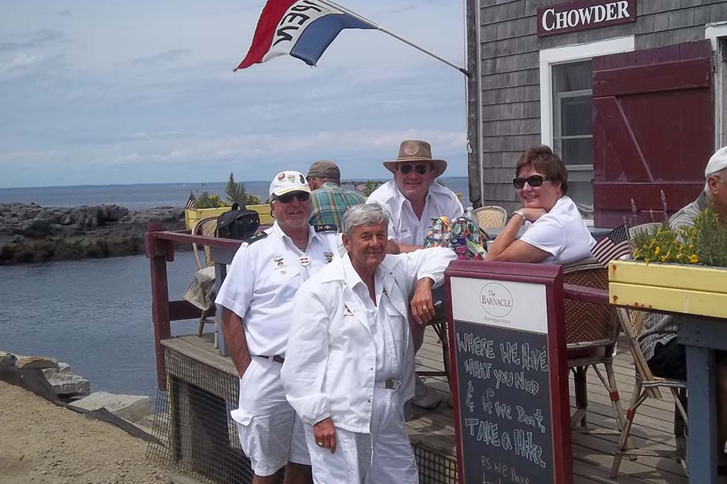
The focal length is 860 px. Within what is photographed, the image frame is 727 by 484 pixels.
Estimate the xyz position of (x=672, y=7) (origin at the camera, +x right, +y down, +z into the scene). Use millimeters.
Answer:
(2942, -2232, 8159)

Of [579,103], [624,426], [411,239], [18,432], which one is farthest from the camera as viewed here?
[579,103]

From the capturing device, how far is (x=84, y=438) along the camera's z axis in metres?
7.27

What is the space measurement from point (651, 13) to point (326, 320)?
644cm

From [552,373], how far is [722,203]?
3.34ft

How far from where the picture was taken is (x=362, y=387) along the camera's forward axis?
10.6 feet

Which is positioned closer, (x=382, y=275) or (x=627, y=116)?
(x=382, y=275)

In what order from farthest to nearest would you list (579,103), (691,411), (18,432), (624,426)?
1. (579,103)
2. (18,432)
3. (624,426)
4. (691,411)

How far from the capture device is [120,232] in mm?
42471

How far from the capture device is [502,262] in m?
3.16

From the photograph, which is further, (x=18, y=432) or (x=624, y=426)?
(x=18, y=432)

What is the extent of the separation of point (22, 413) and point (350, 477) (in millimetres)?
5543

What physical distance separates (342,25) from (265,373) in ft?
22.5

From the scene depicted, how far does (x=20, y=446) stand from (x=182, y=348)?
1.86m

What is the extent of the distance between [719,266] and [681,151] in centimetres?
580

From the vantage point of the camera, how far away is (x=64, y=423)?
25.2ft

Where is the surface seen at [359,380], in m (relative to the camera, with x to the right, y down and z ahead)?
(-0.01, 0.52, 3.22)

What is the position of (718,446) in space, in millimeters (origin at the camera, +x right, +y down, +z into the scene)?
(1262, 725, 3037)

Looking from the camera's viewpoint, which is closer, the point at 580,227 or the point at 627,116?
the point at 580,227

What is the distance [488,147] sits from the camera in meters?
10.5

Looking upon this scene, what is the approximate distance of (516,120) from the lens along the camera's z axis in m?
9.97

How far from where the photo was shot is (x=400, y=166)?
14.5 ft

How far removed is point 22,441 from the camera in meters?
7.02
